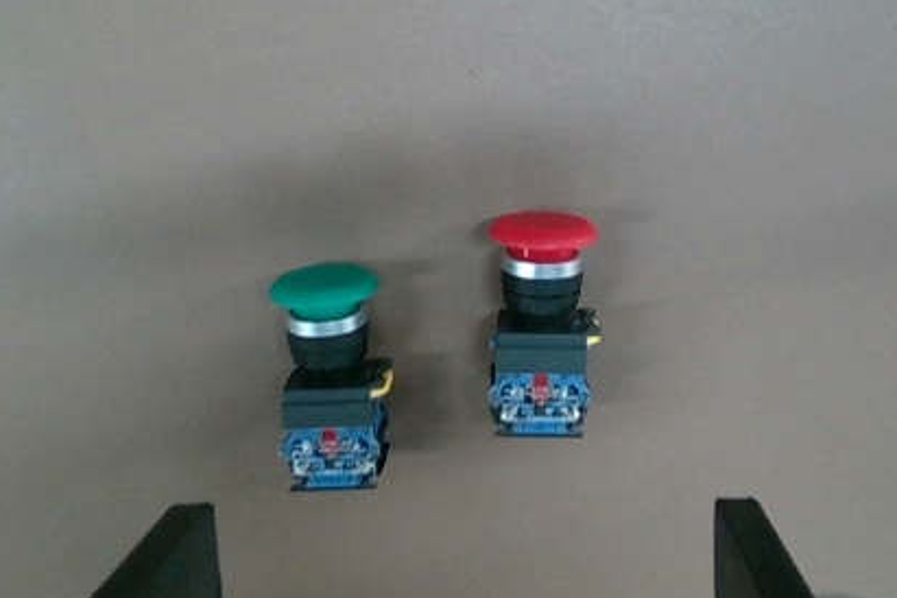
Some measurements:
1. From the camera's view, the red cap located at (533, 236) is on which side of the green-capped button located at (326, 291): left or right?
right
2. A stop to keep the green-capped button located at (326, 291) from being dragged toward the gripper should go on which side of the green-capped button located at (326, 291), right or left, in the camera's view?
right
